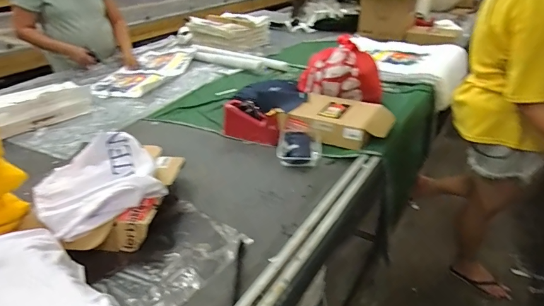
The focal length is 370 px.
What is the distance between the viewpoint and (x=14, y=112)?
4.267 feet

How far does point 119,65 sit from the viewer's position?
1.979 metres

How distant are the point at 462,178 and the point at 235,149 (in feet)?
3.373

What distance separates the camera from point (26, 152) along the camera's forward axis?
3.851 feet

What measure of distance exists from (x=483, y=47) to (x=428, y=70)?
453 millimetres

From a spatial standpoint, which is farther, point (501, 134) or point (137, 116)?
point (137, 116)

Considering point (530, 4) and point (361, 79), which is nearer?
point (530, 4)

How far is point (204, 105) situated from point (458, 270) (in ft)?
4.317

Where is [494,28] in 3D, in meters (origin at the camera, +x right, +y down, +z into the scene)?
(0.674, -0.378, 1.111)

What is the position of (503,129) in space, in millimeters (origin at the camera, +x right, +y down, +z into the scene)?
(752, -75, 1192)

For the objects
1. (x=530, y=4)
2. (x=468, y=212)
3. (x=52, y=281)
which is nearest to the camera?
(x=52, y=281)

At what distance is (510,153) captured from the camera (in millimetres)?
1186

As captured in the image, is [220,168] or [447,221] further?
[447,221]

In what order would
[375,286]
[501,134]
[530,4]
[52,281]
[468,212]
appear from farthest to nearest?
1. [375,286]
2. [468,212]
3. [501,134]
4. [530,4]
5. [52,281]

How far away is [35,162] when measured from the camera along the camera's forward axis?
1127 millimetres

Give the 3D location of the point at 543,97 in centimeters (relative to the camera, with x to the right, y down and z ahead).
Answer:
(79.9, -16.3, 108.2)

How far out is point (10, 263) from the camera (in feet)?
1.793

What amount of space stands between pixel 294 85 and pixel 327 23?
50.80 inches

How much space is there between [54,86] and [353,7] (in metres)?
1.867

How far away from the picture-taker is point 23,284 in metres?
0.519

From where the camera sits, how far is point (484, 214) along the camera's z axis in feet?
4.835

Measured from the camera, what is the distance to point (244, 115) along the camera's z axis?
120.5cm

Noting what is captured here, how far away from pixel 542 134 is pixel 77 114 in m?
1.596
